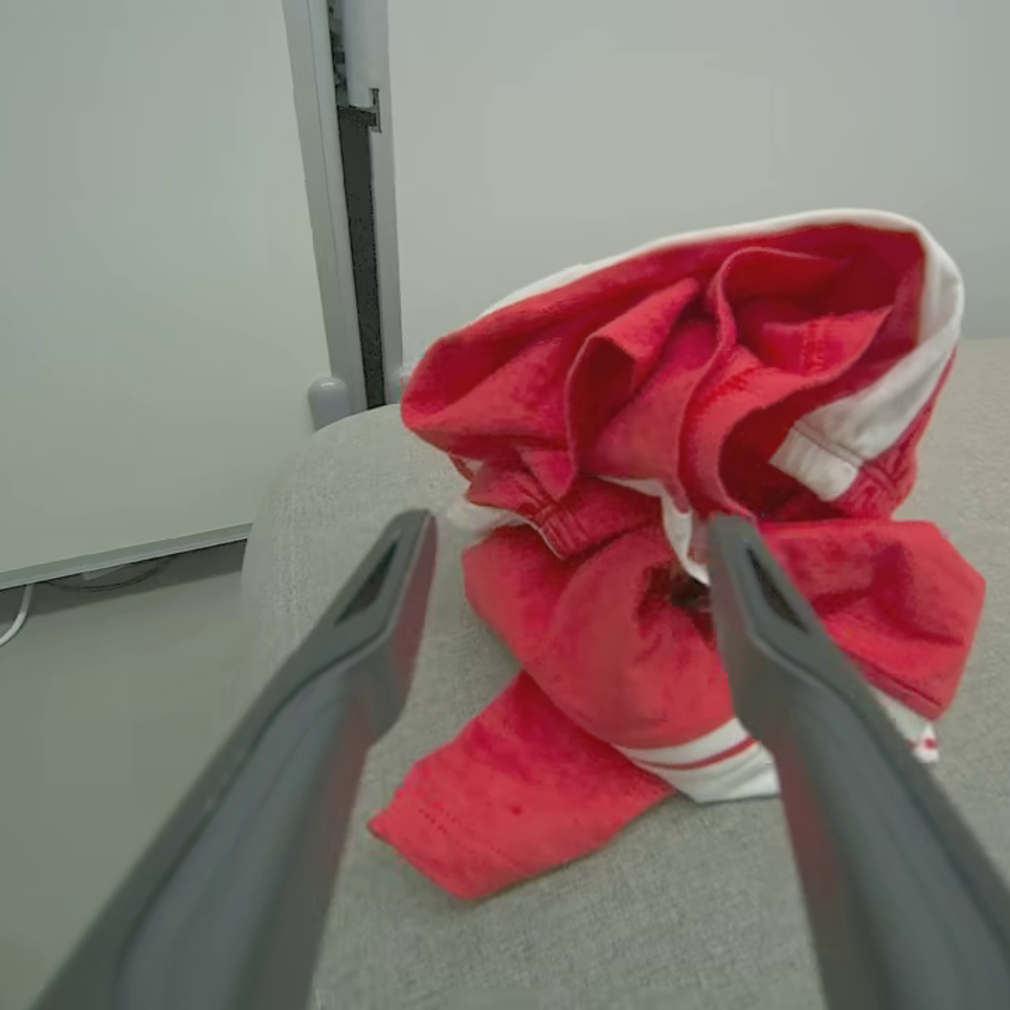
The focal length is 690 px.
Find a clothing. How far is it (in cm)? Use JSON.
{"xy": [695, 422], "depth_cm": 16.1}
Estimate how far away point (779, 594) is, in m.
0.089
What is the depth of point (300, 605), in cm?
31.1
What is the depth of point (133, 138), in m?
0.510
